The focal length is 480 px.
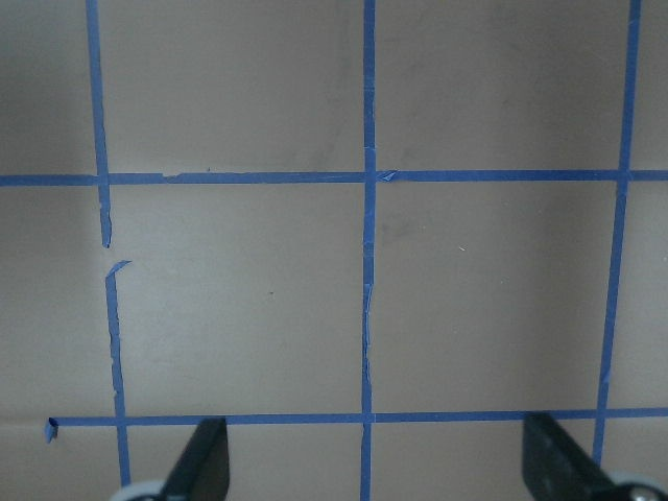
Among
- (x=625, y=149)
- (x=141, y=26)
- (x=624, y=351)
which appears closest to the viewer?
(x=141, y=26)

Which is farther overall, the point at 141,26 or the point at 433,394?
the point at 433,394

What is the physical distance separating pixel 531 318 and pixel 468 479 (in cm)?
18.3

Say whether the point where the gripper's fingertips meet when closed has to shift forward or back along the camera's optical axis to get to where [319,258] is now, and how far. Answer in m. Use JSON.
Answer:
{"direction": "forward", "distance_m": 0.299}

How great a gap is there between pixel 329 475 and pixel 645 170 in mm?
429

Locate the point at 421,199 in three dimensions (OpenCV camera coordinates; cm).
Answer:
(8.0, -4.8, 45.1)

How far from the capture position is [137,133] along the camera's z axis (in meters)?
0.43

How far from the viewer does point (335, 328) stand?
1.548 ft

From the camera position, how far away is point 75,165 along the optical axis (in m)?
0.44

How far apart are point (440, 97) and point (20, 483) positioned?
56.8 centimetres

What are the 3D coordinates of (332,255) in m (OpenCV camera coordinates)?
(-0.003, 0.003, 0.459)

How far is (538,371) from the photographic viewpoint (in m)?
0.48

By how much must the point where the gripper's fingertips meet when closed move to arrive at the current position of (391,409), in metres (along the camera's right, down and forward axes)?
(0.045, 0.101, 0.328)

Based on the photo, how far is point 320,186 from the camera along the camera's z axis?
0.45 metres

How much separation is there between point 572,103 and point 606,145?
0.05 m

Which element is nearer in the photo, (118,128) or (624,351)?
(118,128)

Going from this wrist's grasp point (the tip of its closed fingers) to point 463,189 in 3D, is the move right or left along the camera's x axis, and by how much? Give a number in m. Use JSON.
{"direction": "right", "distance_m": 0.107}

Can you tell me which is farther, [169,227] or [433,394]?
[433,394]

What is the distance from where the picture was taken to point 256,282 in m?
0.46

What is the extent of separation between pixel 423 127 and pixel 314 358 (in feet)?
0.80

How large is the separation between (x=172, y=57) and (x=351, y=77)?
15.7 cm

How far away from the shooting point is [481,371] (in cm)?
48.3

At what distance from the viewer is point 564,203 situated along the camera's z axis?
0.45 m

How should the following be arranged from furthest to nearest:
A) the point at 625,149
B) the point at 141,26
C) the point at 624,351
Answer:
the point at 624,351 > the point at 625,149 > the point at 141,26

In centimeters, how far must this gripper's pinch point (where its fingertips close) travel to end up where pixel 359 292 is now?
30.6

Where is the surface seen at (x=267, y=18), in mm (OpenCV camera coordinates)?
(-59, -203, 420)

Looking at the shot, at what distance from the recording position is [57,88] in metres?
0.43
